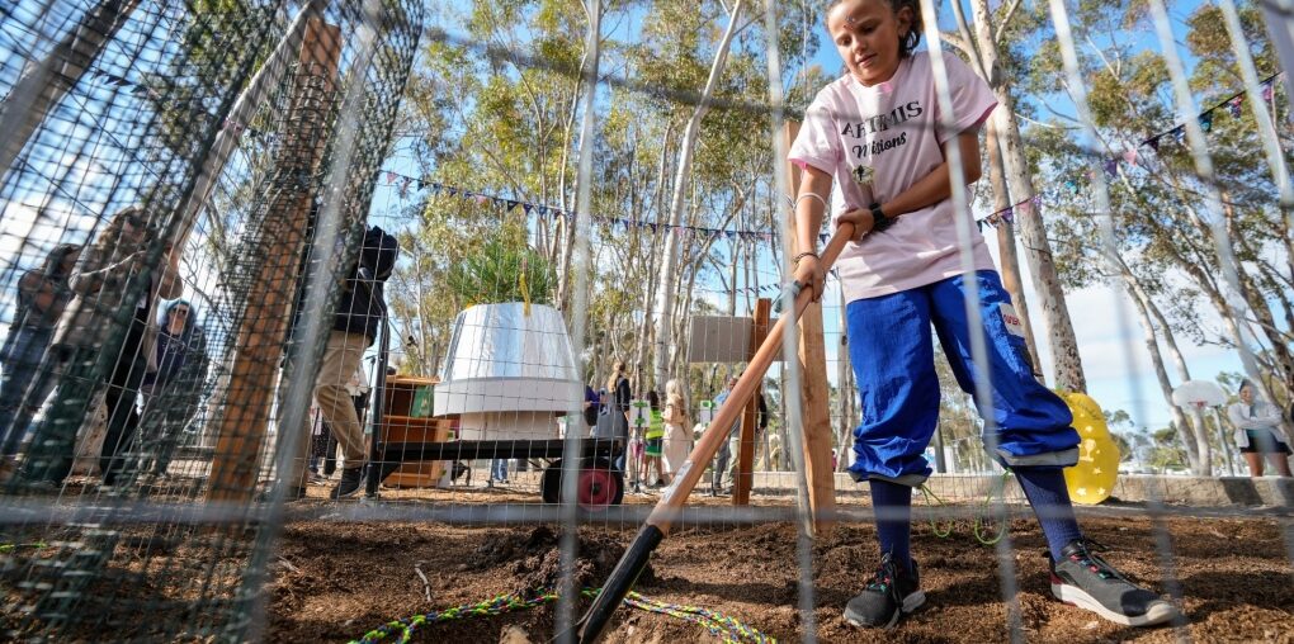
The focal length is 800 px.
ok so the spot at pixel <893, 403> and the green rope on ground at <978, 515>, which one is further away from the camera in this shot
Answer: The green rope on ground at <978, 515>.
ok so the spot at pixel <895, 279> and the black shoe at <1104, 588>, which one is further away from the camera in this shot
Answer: The spot at pixel <895, 279>.
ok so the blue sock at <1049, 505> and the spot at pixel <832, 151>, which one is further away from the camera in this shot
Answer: The spot at pixel <832, 151>.
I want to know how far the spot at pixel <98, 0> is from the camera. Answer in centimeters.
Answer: Around 113 cm.
